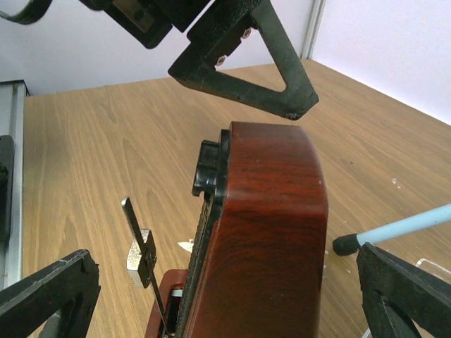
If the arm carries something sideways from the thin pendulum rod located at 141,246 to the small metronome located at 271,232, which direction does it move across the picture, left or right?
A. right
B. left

A

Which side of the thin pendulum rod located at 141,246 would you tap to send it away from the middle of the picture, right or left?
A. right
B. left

A

